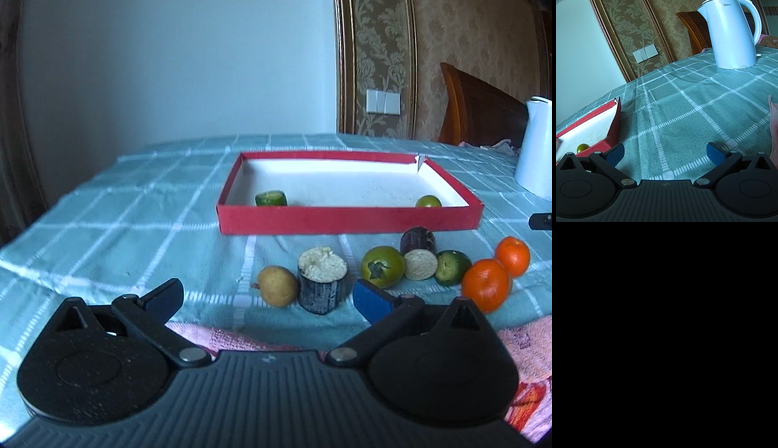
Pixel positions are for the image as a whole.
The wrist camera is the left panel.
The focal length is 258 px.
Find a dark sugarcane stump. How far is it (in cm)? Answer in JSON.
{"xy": [321, 279], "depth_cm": 16.1}
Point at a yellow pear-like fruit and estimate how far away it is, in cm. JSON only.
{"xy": [278, 285], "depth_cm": 16.4}
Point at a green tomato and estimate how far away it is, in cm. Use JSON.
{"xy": [383, 266], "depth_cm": 17.0}
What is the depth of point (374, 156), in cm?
39.3
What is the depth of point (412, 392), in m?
0.041
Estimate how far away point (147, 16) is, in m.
0.604
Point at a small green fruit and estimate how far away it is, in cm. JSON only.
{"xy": [428, 202], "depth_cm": 24.4}
